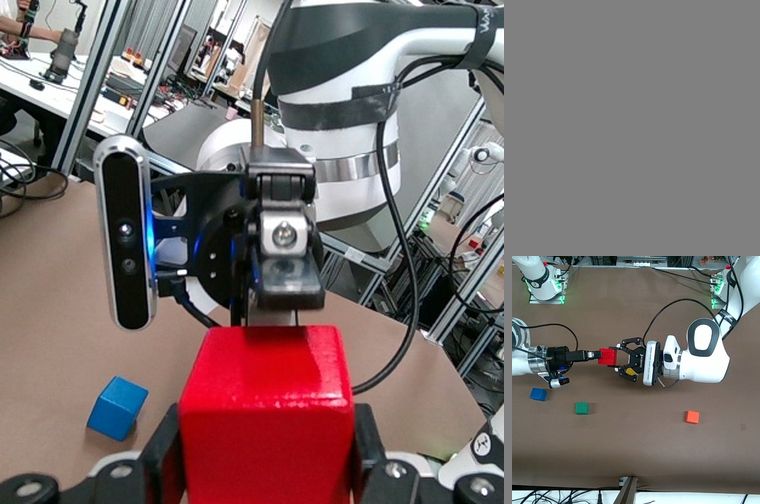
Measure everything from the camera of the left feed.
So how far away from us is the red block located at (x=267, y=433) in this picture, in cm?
13.2 cm
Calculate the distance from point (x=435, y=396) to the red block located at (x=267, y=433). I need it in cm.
110.7 cm
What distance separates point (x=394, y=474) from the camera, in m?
0.110 m
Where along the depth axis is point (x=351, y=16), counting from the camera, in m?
0.352 m
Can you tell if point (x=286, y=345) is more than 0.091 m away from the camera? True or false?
true
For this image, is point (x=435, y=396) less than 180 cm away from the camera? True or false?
true
